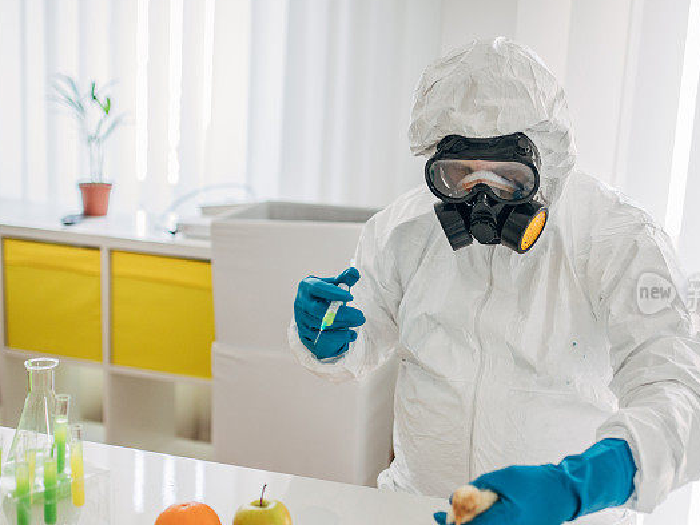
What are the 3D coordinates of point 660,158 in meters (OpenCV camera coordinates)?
(0.92, -0.31, 2.41)

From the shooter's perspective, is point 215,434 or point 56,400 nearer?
point 56,400

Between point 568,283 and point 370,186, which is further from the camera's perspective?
point 370,186

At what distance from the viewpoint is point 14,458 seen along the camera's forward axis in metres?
1.14

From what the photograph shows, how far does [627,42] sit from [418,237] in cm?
125

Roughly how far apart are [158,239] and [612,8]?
1.58 metres

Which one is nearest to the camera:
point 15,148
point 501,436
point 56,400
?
point 56,400

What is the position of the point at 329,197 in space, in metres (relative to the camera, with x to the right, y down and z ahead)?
(-0.07, -0.23, 2.97)

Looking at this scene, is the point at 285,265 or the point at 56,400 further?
the point at 285,265

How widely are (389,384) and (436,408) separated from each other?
100 centimetres

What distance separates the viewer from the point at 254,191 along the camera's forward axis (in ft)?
10.1

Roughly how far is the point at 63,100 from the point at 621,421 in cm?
276

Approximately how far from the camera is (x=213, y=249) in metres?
2.39

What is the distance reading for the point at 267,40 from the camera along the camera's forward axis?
2.98m

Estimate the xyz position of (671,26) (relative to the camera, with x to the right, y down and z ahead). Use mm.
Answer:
(922, -678, 2348)

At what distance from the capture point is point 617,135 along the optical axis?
249 cm

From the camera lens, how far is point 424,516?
50.3 inches

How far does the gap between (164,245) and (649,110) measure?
1.54 metres

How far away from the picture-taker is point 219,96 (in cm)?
305

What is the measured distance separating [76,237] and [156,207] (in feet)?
1.53

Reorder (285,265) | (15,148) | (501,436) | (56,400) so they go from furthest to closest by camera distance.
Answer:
1. (15,148)
2. (285,265)
3. (501,436)
4. (56,400)

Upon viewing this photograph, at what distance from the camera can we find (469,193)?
4.58 ft

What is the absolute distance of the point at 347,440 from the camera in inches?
92.8
